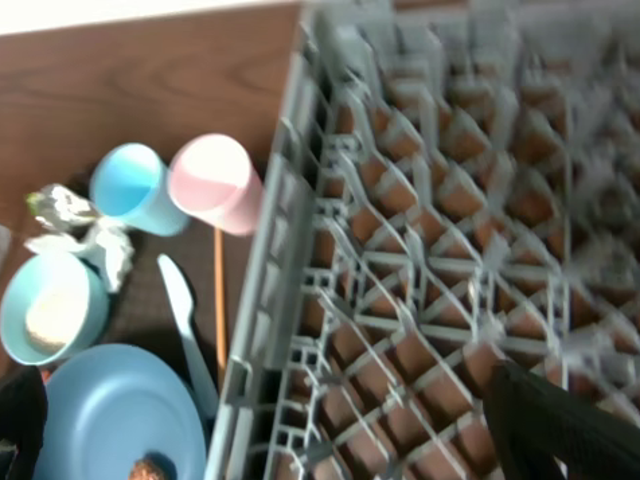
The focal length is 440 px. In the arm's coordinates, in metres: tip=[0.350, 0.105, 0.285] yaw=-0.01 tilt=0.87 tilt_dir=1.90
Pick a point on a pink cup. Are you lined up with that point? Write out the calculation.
Pink cup: pixel (215, 183)
Where the gripper would land if it went straight down: (396, 410)
Offset right in the picture ≈ -0.139 m
Offset up in the picture ≈ 0.199 m
Picture right, in the arm's axes = (cos(yaw), sin(yaw)) = (cos(-0.01), sin(-0.01)) = (1.000, -0.010)
Picture up, in the arm's axes = (-sin(yaw), cos(yaw)) = (0.010, 1.000)
Move = offset right × picture right + offset up × picture up = -0.139 × (1.000, -0.010) + 0.199 × (0.010, 1.000) = (-0.137, 0.200) m
Target = tip + move = (0.350, 0.105) + (-0.137, 0.200) = (0.213, 0.305) m
Distance to move = √((-0.137)² + 0.200²) = 0.242 m
Lined up (within 0.02 m)? 0.242 ≥ 0.02, so no
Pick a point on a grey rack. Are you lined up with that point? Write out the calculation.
Grey rack: pixel (477, 235)
Where the gripper would land if it went straight down: (396, 410)
Offset right in the picture ≈ 0.079 m
Offset up in the picture ≈ 0.133 m
Picture right, in the arm's axes = (cos(yaw), sin(yaw)) = (cos(-0.01), sin(-0.01)) = (1.000, -0.010)
Picture up, in the arm's axes = (-sin(yaw), cos(yaw)) = (0.010, 1.000)
Move = offset right × picture right + offset up × picture up = 0.079 × (1.000, -0.010) + 0.133 × (0.010, 1.000) = (0.080, 0.132) m
Target = tip + move = (0.350, 0.105) + (0.080, 0.132) = (0.430, 0.237) m
Distance to move = √(0.080² + 0.132²) = 0.154 m
Lined up (within 0.02 m)? 0.154 ≥ 0.02, so no
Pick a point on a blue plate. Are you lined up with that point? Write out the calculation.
Blue plate: pixel (123, 417)
Where the gripper would land if it went straight down: (396, 410)
Offset right in the picture ≈ -0.258 m
Offset up in the picture ≈ -0.008 m
Picture right, in the arm's axes = (cos(yaw), sin(yaw)) = (cos(-0.01), sin(-0.01)) = (1.000, -0.010)
Picture up, in the arm's axes = (-sin(yaw), cos(yaw)) = (0.010, 1.000)
Move = offset right × picture right + offset up × picture up = -0.258 × (1.000, -0.010) + (-0.008) × (0.010, 1.000) = (-0.258, -0.005) m
Target = tip + move = (0.350, 0.105) + (-0.258, -0.005) = (0.092, 0.100) m
Distance to move = √((-0.258)² + (-0.005)²) = 0.258 m
Lined up (within 0.02 m)? 0.258 ≥ 0.02, so no
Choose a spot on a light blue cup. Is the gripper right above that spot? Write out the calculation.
Light blue cup: pixel (137, 168)
Where the gripper would land if it went straight down: (396, 410)
Offset right in the picture ≈ -0.216 m
Offset up in the picture ≈ 0.220 m
Picture right, in the arm's axes = (cos(yaw), sin(yaw)) = (cos(-0.01), sin(-0.01)) = (1.000, -0.010)
Picture up, in the arm's axes = (-sin(yaw), cos(yaw)) = (0.010, 1.000)
Move = offset right × picture right + offset up × picture up = -0.216 × (1.000, -0.010) + 0.220 × (0.010, 1.000) = (-0.214, 0.222) m
Target = tip + move = (0.350, 0.105) + (-0.214, 0.222) = (0.136, 0.327) m
Distance to move = √((-0.214)² + 0.222²) = 0.308 m
Lined up (within 0.02 m)? 0.308 ≥ 0.02, so no
